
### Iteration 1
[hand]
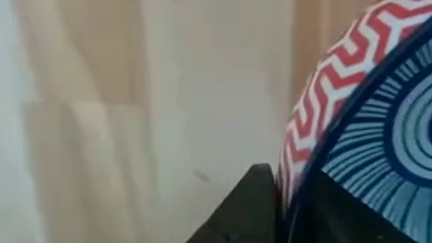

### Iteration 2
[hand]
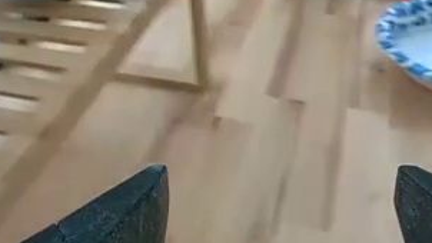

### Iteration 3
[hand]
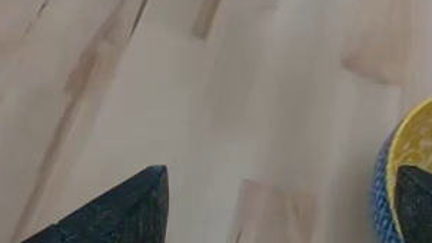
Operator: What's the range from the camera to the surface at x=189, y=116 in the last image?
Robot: Approximately 26.7 cm.
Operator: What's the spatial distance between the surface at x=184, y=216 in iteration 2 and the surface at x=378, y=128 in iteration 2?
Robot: Approximately 21.4 cm.
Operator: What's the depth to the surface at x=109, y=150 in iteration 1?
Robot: Approximately 15.8 cm.
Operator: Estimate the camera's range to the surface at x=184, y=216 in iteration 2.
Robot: Approximately 39.4 cm.
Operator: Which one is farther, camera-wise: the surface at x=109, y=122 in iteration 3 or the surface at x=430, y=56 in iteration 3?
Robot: The surface at x=430, y=56 in iteration 3.
